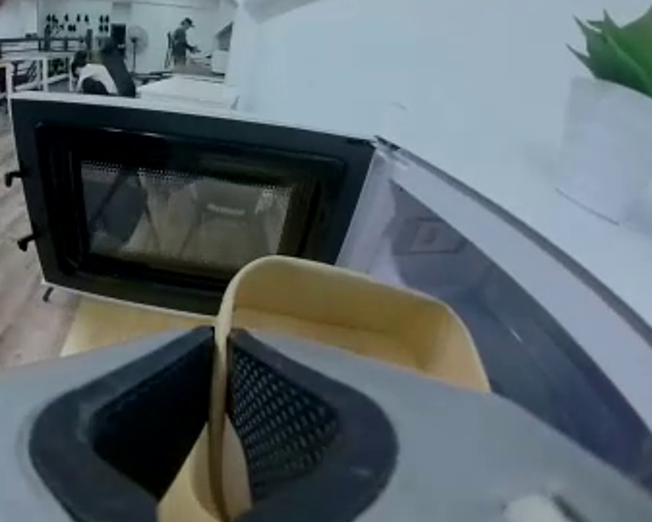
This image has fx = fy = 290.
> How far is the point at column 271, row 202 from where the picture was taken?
285 millimeters
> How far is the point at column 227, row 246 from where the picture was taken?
315 millimeters
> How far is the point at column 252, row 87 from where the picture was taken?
2103 millimeters
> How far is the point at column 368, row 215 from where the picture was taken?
298 millimeters
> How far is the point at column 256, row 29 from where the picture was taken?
1986 millimeters
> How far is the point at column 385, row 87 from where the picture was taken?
712 millimeters
